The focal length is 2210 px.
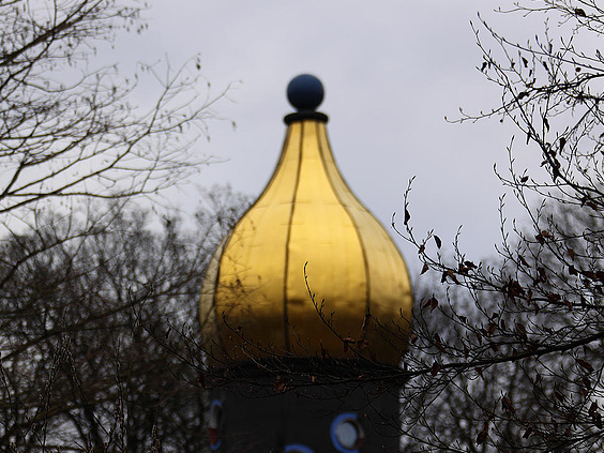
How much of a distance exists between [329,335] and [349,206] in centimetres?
356

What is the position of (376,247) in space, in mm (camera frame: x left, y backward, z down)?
(-1132, -33661, 326)

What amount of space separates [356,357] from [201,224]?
2480cm

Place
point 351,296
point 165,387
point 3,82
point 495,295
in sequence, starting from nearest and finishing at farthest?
1. point 3,82
2. point 165,387
3. point 351,296
4. point 495,295

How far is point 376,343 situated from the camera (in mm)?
32393

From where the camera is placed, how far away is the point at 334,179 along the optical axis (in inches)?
1420

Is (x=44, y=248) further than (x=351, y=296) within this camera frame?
No

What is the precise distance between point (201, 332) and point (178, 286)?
10502 mm

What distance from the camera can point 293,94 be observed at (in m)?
37.7

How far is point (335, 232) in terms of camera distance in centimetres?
3332

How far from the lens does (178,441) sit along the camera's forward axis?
37536 millimetres

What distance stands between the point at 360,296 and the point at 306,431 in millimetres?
2151

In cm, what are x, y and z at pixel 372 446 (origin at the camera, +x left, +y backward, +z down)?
(-106, -3335, 331)

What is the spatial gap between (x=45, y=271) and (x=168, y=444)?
19241mm

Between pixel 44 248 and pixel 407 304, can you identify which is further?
pixel 407 304

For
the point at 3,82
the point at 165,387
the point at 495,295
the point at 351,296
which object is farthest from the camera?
the point at 495,295

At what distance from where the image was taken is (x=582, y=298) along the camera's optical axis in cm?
1346

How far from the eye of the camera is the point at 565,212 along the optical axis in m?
36.7

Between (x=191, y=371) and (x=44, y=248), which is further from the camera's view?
(x=191, y=371)

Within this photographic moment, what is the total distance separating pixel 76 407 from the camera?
18.7 m

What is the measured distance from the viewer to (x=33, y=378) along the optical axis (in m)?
18.0

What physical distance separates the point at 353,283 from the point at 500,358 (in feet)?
61.8

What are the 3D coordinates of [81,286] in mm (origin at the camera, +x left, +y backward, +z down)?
(1967, -19791, 536)
